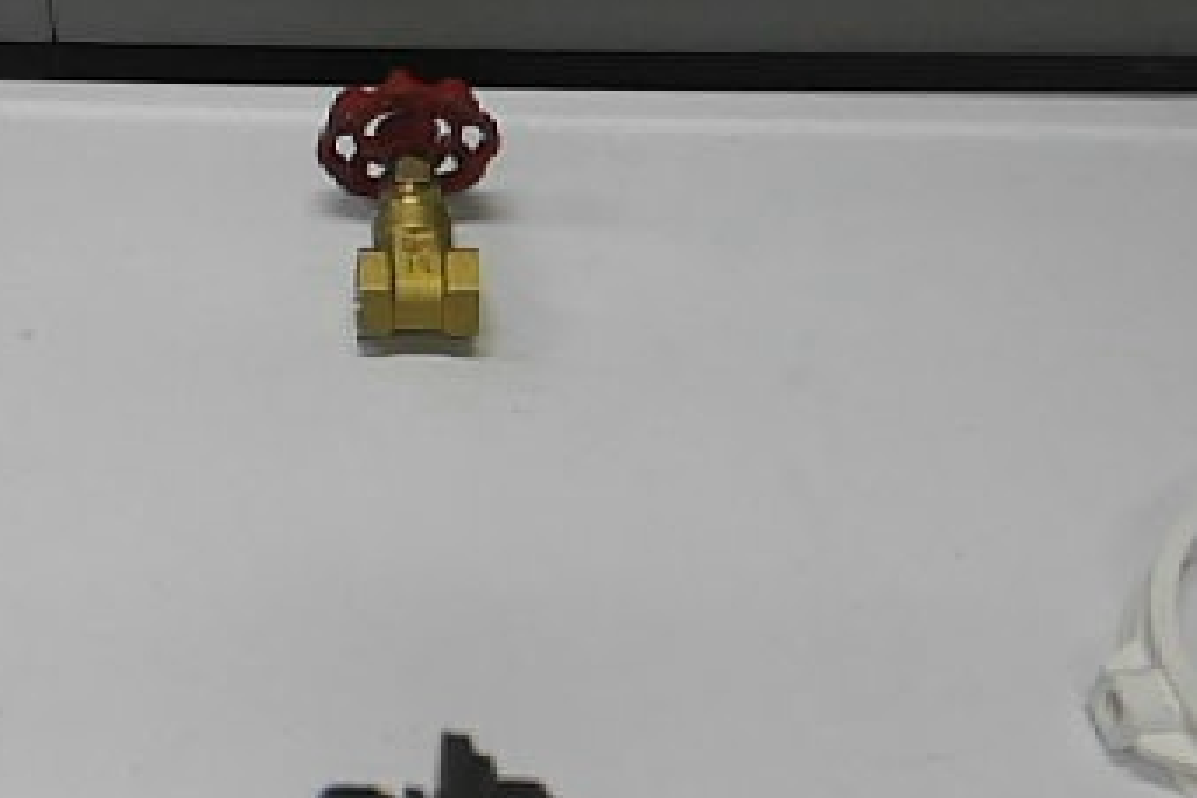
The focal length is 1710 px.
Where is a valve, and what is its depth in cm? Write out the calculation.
Pixel: (411, 141)
Edge pixels: (409, 75), (409, 341)
Span in pixels = 341 - 75 = 266 px
Real span ≈ 7.5 cm
Depth = focal length * real span / span in pixels = 1710 * 7.5 / 266 = 48.2 cm
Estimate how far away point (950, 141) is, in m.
0.55
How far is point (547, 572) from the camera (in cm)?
42.5
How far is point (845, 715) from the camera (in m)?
0.40
